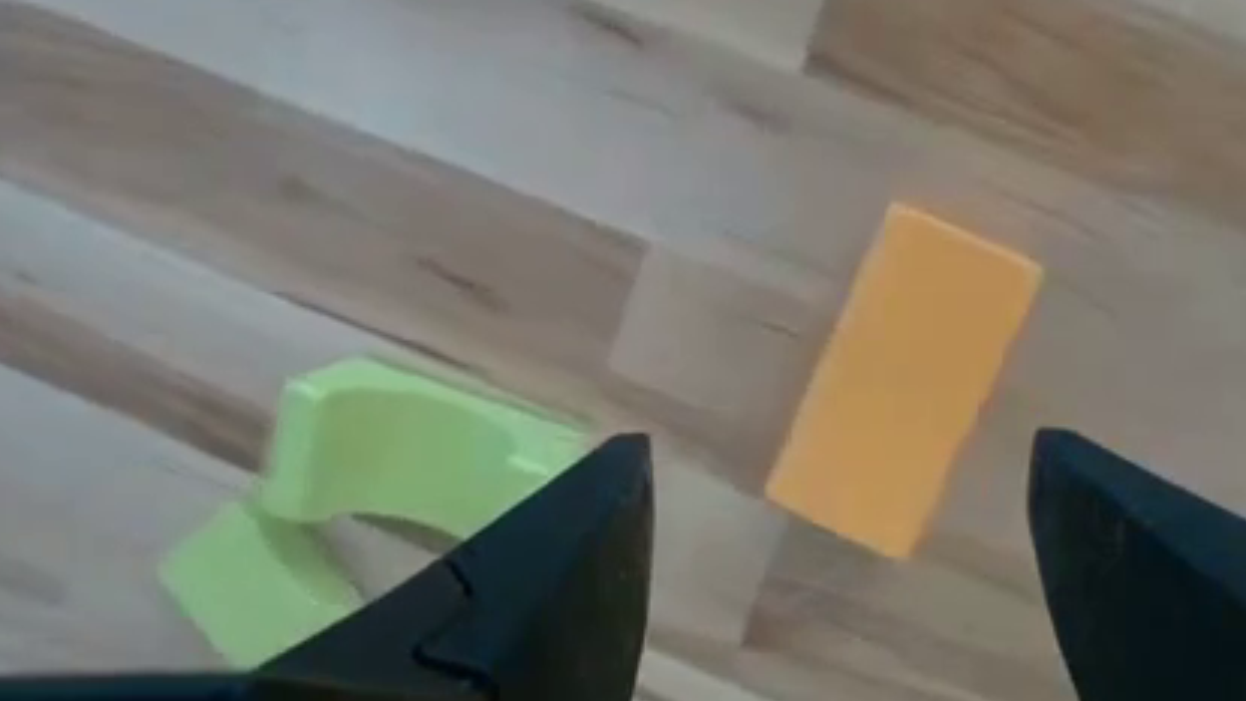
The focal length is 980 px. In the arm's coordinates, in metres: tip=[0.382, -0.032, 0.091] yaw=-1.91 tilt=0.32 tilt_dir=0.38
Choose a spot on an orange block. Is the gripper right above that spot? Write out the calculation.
Orange block: at (943, 287)
Where the gripper would land: (904, 367)
Gap right in the picture ≈ 0.007 m
Gap up in the picture ≈ 0.014 m
Picture right, in the arm's axes = (cos(yaw), sin(yaw)) = (cos(-1.91), sin(-1.91)) = (-0.333, -0.943)
Picture up, in the arm's axes = (-sin(yaw), cos(yaw)) = (0.943, -0.333)
Move = gap right * picture right + gap up * picture up = 0.007 * (-0.333, -0.943) + 0.014 * (0.943, -0.333) = (0.011, -0.011) m
New position = tip + move = (0.382, -0.032) + (0.011, -0.011) = (0.393, -0.043) m
Distance to move = sqrt(0.011^2 + (-0.011)^2) = 0.016 m
Lined up (within 0.02 m)? 0.016 < 0.02, so yes
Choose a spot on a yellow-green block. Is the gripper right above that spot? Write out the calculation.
Yellow-green block: at (254, 579)
Where the gripper would land: (904, 367)
Gap right in the picture ≈ -0.146 m
Gap up in the picture ≈ -0.058 m
Picture right, in the arm's axes = (cos(yaw), sin(yaw)) = (cos(-1.91), sin(-1.91)) = (-0.333, -0.943)
Picture up, in the arm's axes = (-sin(yaw), cos(yaw)) = (0.943, -0.333)
Move = gap right * picture right + gap up * picture up = -0.146 * (-0.333, -0.943) + (-0.058) * (0.943, -0.333) = (-0.006, 0.157) m
New position = tip + move = (0.382, -0.032) + (-0.006, 0.157) = (0.376, 0.125) m
Distance to move = sqrt((-0.006)^2 + 0.157^2) = 0.157 m
Lined up (within 0.02 m)? 0.157 >= 0.02, so no
